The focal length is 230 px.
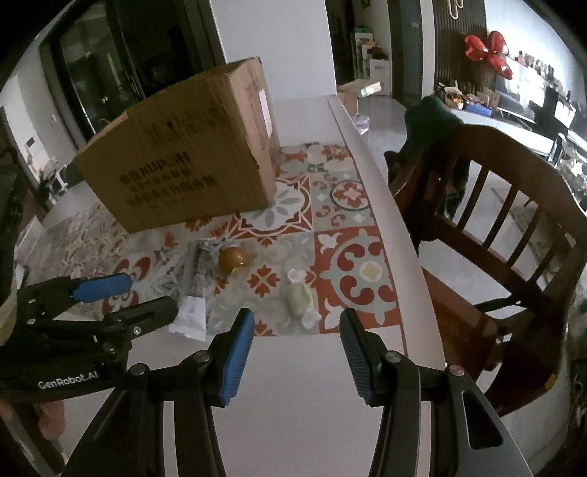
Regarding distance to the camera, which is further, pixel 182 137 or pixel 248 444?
pixel 182 137

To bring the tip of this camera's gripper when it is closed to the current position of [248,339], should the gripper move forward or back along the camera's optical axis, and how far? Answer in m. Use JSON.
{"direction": "back", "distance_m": 0.026}

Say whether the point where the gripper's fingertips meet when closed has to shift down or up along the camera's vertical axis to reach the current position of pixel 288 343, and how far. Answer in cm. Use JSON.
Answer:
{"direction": "down", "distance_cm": 3.0}

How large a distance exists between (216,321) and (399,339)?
0.14 meters

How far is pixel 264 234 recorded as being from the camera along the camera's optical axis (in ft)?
0.73

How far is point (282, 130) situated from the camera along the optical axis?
0.38 metres

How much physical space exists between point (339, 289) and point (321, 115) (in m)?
0.39

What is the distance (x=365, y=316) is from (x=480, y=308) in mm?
393

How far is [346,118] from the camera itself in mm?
376

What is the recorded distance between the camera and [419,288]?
16.1 cm

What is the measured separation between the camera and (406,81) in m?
2.07

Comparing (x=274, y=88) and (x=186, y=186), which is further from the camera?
(x=274, y=88)

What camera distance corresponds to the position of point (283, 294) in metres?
0.18

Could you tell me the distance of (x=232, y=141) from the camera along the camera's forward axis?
0.17 m

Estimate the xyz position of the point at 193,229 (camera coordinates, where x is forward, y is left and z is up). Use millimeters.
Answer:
(248, 122, 28)

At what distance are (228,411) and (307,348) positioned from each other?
3.05 inches

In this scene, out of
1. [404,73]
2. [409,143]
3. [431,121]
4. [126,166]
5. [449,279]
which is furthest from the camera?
[404,73]

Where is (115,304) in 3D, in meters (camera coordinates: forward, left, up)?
(0.200, 0.217, -0.061)

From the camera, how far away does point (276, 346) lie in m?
0.16

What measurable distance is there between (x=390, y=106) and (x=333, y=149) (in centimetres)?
287.4

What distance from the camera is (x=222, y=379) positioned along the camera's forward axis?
68mm

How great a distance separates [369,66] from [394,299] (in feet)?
11.73

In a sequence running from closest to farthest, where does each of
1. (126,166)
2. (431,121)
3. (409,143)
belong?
(126,166) → (431,121) → (409,143)

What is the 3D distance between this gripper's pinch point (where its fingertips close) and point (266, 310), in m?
0.05

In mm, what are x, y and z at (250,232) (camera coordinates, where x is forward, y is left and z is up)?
(228, 47, 21)

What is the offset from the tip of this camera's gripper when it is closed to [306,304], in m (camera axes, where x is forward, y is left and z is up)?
(0.033, -0.006, -0.001)

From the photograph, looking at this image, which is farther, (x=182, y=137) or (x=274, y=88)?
(x=274, y=88)
